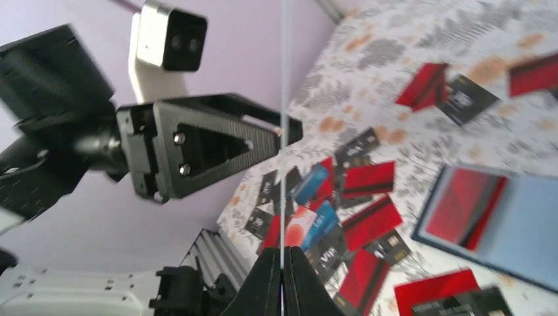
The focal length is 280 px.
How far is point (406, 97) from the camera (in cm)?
46.8
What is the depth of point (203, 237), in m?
0.76
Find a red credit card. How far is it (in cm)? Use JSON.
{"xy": [368, 179], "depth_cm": 43.9}
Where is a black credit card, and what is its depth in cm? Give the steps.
Location: (260, 218)
Opposite edges: (253, 233), (264, 211)
Size in the image = √((264 − 253)² + (233 − 211)²) = 25 px
Real size ≈ 5.2 cm
Depth = focal length × real size ÷ size in the image = 280 × 5.2 ÷ 25 = 58.2 cm
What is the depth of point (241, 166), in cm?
18.0
